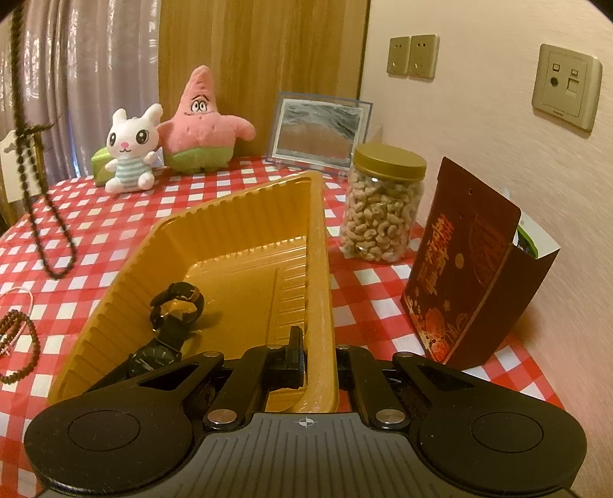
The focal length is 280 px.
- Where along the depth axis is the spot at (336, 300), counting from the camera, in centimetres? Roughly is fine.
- 31 cm
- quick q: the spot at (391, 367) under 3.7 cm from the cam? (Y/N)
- N
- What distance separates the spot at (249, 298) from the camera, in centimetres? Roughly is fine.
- 24 cm
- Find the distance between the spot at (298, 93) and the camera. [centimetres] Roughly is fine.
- 56 cm
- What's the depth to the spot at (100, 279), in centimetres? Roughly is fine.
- 30 cm
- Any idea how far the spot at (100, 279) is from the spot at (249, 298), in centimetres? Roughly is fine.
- 23 cm
